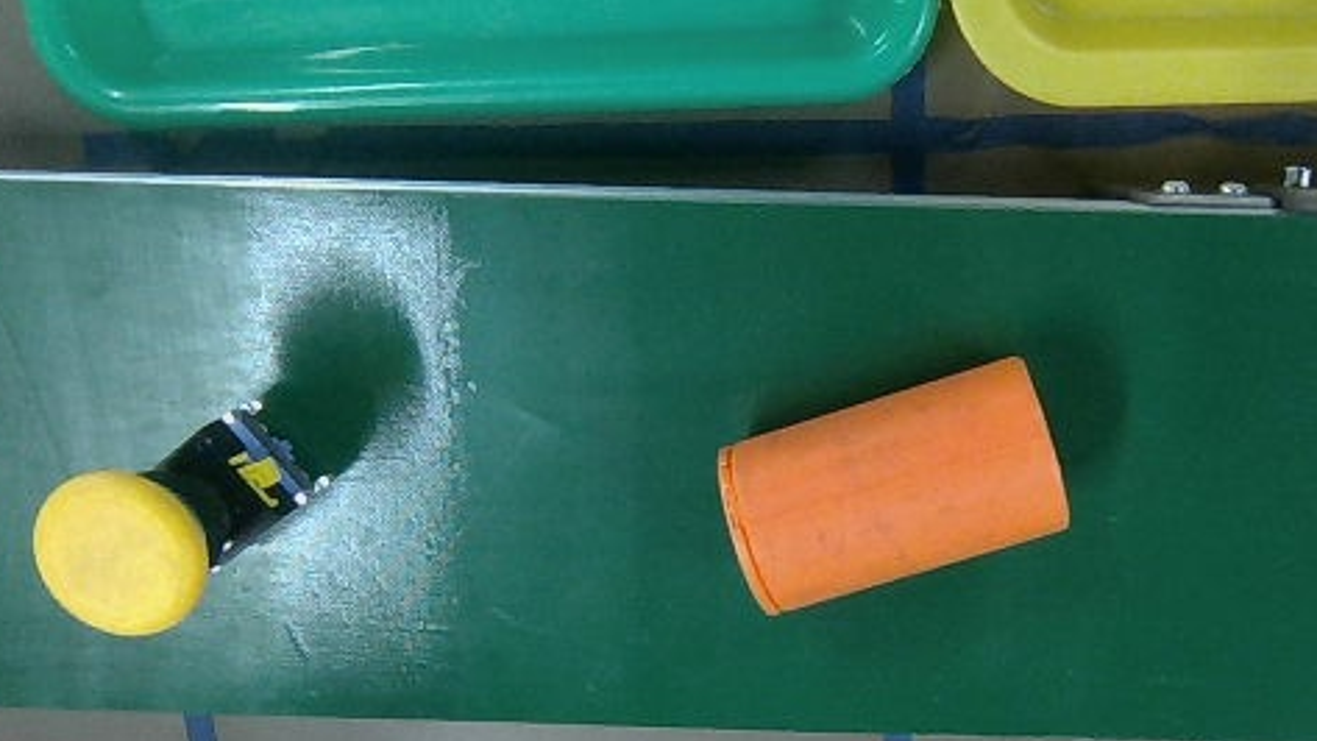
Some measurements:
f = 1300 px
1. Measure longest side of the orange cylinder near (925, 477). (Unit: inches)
Roughly 3.3 in at its longest.
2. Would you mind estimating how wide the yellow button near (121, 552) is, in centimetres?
About 3.9 cm.
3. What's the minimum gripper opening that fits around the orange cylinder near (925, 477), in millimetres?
The orange cylinder near (925, 477): about 45 mm.
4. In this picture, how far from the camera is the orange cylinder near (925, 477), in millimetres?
322 mm or so.
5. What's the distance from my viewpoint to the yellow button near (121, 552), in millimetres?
297 mm from the camera.
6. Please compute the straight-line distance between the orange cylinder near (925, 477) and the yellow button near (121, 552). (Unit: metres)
I'd say 0.189 m.
